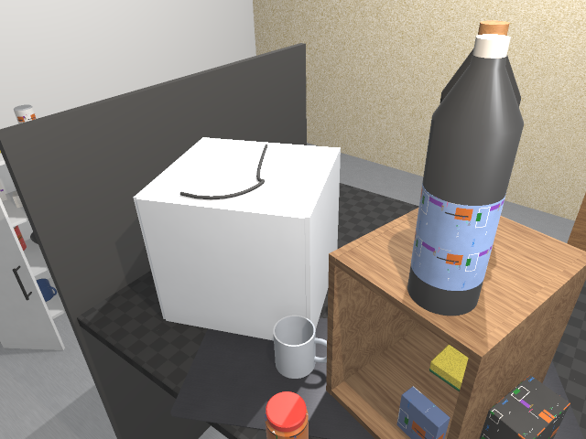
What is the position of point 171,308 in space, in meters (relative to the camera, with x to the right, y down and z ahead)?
(-0.262, 0.193, 0.954)

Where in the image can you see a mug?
[296, 355]

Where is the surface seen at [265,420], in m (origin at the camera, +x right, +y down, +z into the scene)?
(-0.041, 0.309, 0.677)

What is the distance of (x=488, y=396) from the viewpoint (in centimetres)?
57.2

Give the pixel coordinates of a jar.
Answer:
(287,417)

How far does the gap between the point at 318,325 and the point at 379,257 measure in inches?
14.49

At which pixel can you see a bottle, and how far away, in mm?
[465, 182], 444 mm

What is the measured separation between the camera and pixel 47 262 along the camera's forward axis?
3.008ft

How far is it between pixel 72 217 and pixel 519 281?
2.736ft

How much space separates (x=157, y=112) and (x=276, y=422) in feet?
2.343

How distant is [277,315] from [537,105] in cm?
237.2

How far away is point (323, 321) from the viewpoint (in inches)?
38.03

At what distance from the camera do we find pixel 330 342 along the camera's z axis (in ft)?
2.433

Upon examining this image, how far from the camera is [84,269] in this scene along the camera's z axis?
979 millimetres

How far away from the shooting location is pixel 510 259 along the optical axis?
629 mm

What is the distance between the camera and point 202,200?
0.804 metres

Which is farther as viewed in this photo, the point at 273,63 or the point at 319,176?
the point at 273,63

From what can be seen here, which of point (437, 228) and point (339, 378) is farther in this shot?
point (339, 378)

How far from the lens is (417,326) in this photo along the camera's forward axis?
920 mm

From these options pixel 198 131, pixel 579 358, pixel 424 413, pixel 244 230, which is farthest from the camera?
pixel 198 131
